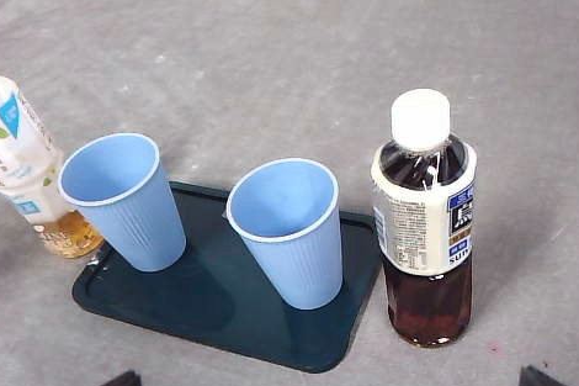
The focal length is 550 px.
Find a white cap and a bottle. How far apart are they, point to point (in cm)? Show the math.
White cap: at (420, 110), depth ≈ 28.9 cm
Bottle: at (423, 169), depth ≈ 30.3 cm
Offset across the image ≈ 2.9 cm
Depth offset = 30.3 − 28.9 = 1.4 cm
Straight-line distance = √(offset across the image² + depth offset²) = √(2.9² + 1.4²) = 3.2 cm
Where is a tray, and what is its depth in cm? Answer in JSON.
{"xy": [212, 299], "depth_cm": 48.4}
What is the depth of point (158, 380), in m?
0.448
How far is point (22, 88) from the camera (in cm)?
74.2
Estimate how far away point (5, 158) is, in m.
0.446
